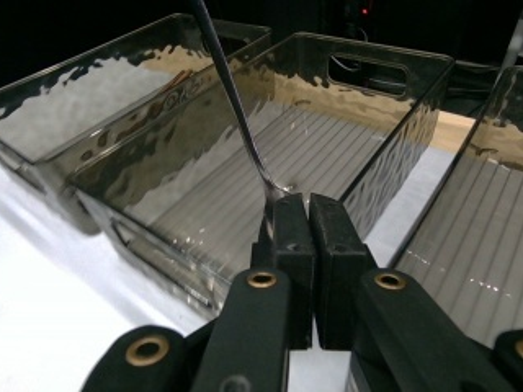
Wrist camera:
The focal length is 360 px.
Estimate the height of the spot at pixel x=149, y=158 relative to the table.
About 52 mm.
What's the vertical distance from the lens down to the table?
About 207 mm.
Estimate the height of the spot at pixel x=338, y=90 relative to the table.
About 21 mm.
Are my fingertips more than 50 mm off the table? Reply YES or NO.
YES.
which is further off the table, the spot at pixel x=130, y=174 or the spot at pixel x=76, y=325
The spot at pixel x=130, y=174.
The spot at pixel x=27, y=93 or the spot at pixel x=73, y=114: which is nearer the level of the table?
The spot at pixel x=73, y=114.
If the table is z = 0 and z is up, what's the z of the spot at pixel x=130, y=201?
About 32 mm.
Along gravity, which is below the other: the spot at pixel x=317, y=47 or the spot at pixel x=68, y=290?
The spot at pixel x=68, y=290.
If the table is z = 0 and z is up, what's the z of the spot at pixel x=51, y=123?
About 27 mm.
